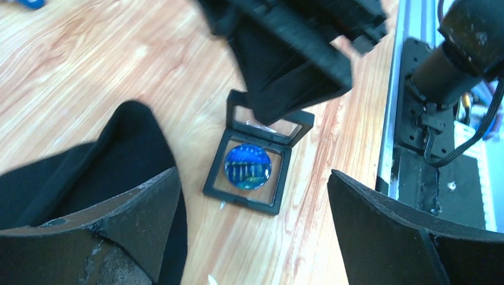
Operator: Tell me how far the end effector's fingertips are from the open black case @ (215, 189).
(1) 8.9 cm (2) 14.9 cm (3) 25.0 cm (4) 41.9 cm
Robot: (1) 8.9 cm
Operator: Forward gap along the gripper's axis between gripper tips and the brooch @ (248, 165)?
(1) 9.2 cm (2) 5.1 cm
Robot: (2) 5.1 cm
